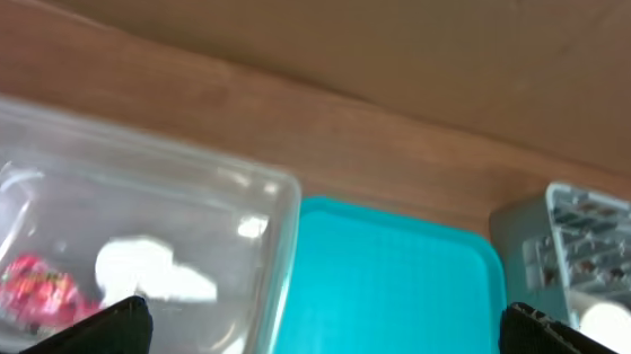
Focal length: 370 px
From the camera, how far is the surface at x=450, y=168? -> Around 56.8 cm.
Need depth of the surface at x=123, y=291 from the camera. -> 33.2 cm, roughly.
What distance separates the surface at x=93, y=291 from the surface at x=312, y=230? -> roughly 23.5 cm
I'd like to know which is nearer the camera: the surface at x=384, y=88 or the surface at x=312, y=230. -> That's the surface at x=312, y=230.
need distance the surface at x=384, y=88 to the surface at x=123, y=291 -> About 42.9 cm apart.
